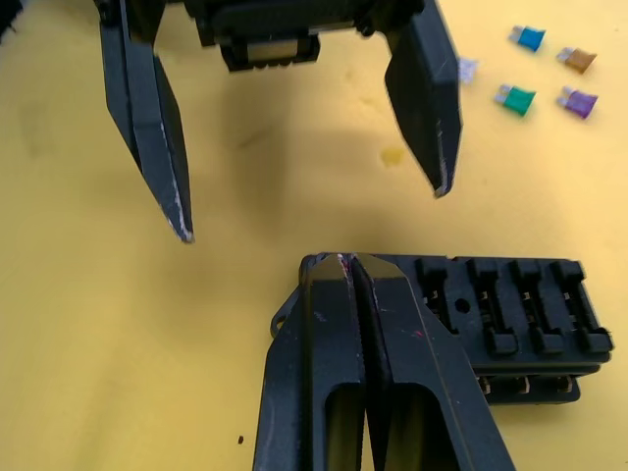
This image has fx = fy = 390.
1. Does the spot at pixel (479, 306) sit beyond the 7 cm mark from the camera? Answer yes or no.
Yes
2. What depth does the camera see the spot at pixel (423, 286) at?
12 cm
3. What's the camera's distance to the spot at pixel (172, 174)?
10 cm
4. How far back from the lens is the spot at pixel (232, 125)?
17 cm
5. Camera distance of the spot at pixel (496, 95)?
20 cm
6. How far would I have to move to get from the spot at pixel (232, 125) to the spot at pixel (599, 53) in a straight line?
22 cm
